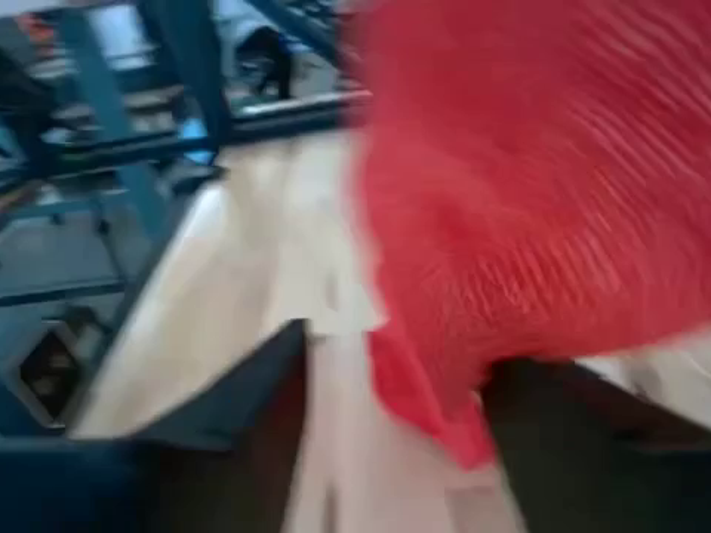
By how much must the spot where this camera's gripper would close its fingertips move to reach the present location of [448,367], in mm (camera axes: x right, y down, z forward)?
(10, 2, -13)

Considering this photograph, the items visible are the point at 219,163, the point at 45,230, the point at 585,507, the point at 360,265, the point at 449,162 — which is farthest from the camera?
the point at 45,230

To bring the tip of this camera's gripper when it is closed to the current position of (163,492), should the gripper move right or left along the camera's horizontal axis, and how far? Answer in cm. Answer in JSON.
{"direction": "left", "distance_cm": 2.4}

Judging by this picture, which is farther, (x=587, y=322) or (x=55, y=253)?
(x=55, y=253)

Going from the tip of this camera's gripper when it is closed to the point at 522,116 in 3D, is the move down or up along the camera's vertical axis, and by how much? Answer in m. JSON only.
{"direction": "up", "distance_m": 0.044}

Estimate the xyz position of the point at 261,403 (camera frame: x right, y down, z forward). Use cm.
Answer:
(-1.3, 1.9, 6.6)

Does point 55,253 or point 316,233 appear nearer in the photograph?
point 316,233

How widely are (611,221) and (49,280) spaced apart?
2.263m

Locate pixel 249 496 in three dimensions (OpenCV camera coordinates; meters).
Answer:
(-0.014, 0.029, 0.061)

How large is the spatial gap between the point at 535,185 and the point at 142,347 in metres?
0.273

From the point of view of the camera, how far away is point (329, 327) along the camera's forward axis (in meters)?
0.282

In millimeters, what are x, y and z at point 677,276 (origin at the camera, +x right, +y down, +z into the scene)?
(53, 2, 79)

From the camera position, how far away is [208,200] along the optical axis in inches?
18.65

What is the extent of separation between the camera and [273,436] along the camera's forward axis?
7.2cm

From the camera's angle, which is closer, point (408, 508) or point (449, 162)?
point (449, 162)

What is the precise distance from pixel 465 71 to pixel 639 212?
3.8cm

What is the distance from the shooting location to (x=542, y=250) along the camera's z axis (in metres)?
0.086

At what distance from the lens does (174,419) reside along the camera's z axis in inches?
2.44

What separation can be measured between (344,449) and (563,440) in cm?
15.5

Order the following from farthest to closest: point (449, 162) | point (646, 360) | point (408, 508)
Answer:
point (646, 360) > point (408, 508) > point (449, 162)

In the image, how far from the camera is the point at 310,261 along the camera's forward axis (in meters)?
0.348

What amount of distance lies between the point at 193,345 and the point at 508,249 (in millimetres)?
241

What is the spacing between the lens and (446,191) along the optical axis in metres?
0.094

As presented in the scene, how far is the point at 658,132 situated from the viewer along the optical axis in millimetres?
73

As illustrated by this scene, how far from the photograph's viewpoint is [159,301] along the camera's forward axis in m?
0.335

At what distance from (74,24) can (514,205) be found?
53.60 inches

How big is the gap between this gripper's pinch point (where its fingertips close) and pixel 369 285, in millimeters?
203
